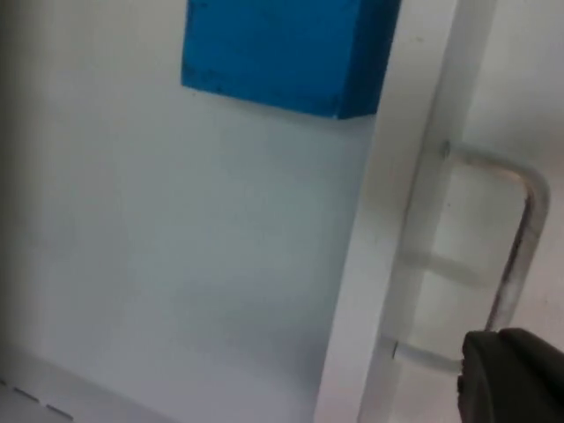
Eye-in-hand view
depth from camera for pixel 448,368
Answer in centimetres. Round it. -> 19 cm.
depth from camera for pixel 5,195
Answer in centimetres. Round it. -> 27 cm.
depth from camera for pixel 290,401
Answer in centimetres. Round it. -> 24 cm.
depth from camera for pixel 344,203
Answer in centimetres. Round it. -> 21 cm.
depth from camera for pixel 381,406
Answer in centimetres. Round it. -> 20 cm.
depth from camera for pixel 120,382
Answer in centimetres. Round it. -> 28 cm.
